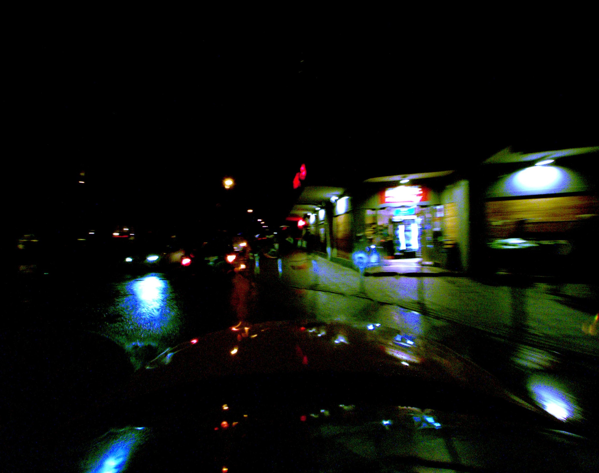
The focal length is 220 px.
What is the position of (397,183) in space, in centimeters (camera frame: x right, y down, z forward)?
(365, -198, 872)

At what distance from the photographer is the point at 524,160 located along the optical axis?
667cm

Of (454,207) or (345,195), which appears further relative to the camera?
(345,195)

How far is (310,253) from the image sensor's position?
14.3 metres

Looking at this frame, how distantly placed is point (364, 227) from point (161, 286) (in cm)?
774

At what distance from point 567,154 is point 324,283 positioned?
7.73 meters

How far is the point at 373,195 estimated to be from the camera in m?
8.96

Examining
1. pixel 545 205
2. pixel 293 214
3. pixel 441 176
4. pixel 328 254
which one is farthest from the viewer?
pixel 293 214

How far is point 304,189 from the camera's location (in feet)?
32.2

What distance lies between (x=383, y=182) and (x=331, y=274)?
412 centimetres

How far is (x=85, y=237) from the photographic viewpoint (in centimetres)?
1525

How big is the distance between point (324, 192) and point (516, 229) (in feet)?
21.9

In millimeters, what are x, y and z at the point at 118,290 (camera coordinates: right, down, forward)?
(-5911, 1745, 7163)

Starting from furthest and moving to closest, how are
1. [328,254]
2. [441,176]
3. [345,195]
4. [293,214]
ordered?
1. [293,214]
2. [328,254]
3. [345,195]
4. [441,176]

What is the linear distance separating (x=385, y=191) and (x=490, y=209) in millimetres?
3304

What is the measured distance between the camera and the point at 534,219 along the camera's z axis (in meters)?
6.63

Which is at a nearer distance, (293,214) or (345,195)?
(345,195)

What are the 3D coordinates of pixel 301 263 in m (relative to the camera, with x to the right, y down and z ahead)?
(-0.12, 1.53, 12.44)

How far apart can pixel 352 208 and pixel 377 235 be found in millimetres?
1470

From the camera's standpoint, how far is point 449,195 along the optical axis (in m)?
7.96

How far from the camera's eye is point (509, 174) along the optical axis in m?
6.78

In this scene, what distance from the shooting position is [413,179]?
27.9ft

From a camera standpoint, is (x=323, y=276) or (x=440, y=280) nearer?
(x=440, y=280)
